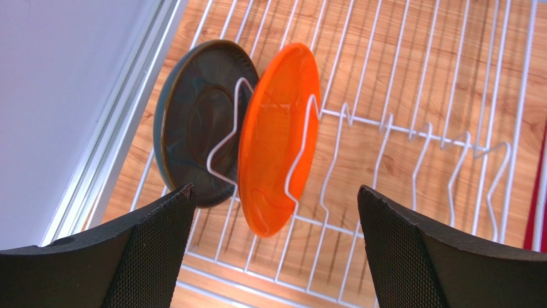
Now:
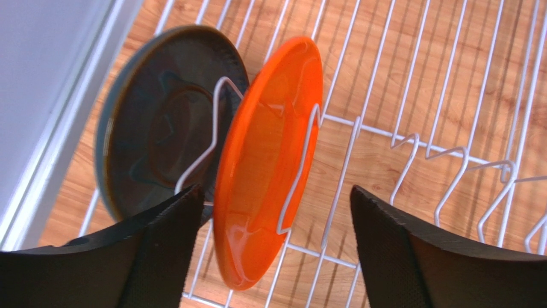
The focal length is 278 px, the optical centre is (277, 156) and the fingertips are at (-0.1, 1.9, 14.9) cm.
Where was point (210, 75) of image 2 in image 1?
[230, 79]
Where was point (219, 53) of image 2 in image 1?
[237, 61]
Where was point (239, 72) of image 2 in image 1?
[253, 78]
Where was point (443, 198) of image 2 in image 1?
[429, 177]
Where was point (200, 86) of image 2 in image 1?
[222, 86]
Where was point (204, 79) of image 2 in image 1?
[227, 80]
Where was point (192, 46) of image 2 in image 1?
[217, 55]
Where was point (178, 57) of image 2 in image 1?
[206, 64]
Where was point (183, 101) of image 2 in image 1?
[210, 99]
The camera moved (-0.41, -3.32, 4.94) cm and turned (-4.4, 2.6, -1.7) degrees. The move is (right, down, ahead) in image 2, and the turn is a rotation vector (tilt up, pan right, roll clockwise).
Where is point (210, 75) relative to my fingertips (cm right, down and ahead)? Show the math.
Same point in image 1: (230, 79)
Lens distortion: small
Without the rotation = (230, 79) rotated by (4.4, -2.6, 1.7) degrees = (218, 53)
Disparity in y = 53 - 75 = -22 px
Pixels from centre = 53 - 156 = -103 px
Depth = (focal length × move down - pixels from centre × move ahead) / disparity = (278 × (-3.32) - (-103) × 4.94) / (-22) = (-922.96 - (-508.82)) / (-22) = -414.14 / (-22) = 18.8 cm
Right of the camera = (x - centre x) × depth / focal length = (210 - 277) × 18.8 / 278 = -4.5 cm
Down from the camera = (y - centre y) × depth / focal length = (75 - 156) × 18.8 / 278 = -5.5 cm
Offset = (right, down, depth) - fingertips = (-4.5, -5.5, 18.8) - (-0.1, 1.9, 14.9) = (-4.4, -7.4, 3.9) cm
Would closing now pinch that exact spot? no
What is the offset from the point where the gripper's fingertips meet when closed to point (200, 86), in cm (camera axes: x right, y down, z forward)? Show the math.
Same point in image 1: (222, 86)
Lens distortion: small
Without the rotation = (222, 86) rotated by (4.4, -2.6, 1.7) degrees = (210, 60)
Disparity in y = 60 - 86 = -26 px
Pixels from centre = 60 - 156 = -96 px
Depth = (focal length × move down - pixels from centre × move ahead) / disparity = (278 × (-3.32) - (-96) × 4.94) / (-26) = (-922.96 - (-474.24)) / (-26) = -448.72 / (-26) = 17.3 cm
Right of the camera = (x - centre x) × depth / focal length = (200 - 277) × 17.3 / 278 = -4.8 cm
Down from the camera = (y - centre y) × depth / focal length = (86 - 156) × 17.3 / 278 = -4.4 cm
Offset = (right, down, depth) - fingertips = (-4.8, -4.4, 17.3) - (-0.1, 1.9, 14.9) = (-4.7, -6.3, 2.4) cm
Would closing now pinch that exact spot? no
